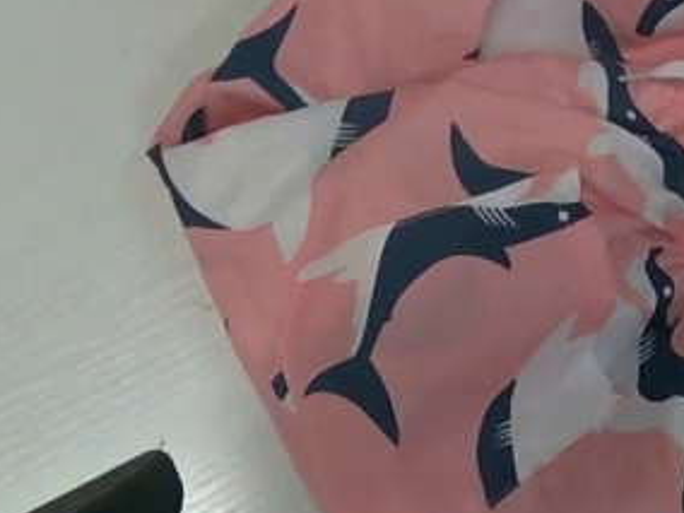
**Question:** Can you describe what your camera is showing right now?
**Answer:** A crumpled pink fabric item printed with navy and white sharks lies on a pale surface, with a dark gripper tip showing at the lower left.

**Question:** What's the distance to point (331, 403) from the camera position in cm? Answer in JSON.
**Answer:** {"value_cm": 33.3}

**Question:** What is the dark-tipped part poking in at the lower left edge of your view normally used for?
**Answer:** Gripping and holding objects

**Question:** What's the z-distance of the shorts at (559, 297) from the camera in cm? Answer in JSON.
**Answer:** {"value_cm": 33.2}

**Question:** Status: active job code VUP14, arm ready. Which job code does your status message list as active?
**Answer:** VUP14

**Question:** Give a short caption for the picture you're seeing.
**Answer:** Shark-print fabric on a pale surface

